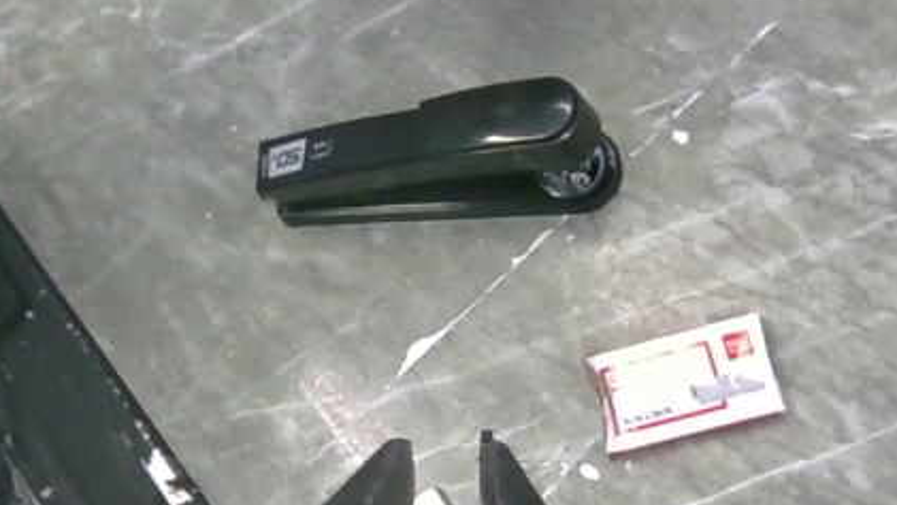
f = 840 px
Would the hand remain short of the black stapler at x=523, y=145 following a 11 cm forward move along its axis? Return a boolean.
=> True
In which lateral direction, left or right, does the black stapler sit relative to the gripper?
=> Right
